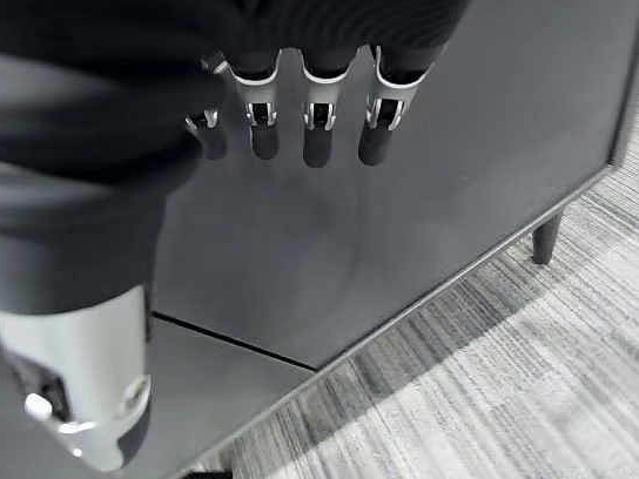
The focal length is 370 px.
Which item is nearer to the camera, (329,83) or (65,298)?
(65,298)

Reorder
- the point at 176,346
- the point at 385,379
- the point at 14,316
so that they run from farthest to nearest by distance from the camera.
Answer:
the point at 385,379 → the point at 176,346 → the point at 14,316

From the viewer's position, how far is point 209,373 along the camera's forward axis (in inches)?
13.09

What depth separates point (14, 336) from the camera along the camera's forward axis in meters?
0.06

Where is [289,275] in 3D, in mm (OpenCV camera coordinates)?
(-24, 29, 291)

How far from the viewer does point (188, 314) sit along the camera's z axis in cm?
26.8

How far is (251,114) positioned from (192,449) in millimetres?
421

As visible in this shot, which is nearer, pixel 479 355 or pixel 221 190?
pixel 221 190

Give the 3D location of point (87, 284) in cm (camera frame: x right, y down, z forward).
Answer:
(-4.0, 0.8, 6.1)

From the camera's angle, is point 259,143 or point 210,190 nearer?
point 259,143

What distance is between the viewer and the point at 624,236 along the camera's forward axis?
57.7 centimetres

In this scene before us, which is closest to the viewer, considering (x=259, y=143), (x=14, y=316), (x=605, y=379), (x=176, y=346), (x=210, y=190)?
(x=14, y=316)

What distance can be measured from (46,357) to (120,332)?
1.3 centimetres

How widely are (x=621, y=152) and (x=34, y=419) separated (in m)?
0.58

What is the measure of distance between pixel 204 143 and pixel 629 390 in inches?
23.27

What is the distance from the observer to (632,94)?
0.34 metres

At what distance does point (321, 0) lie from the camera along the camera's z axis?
75 millimetres

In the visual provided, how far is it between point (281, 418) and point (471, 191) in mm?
523

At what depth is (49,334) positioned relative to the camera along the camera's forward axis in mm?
62

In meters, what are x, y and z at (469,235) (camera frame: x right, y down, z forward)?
(0.144, -0.004, 0.375)

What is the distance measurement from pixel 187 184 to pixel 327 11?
0.14 metres

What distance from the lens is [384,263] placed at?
34.1 centimetres

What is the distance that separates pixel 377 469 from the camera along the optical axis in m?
0.55
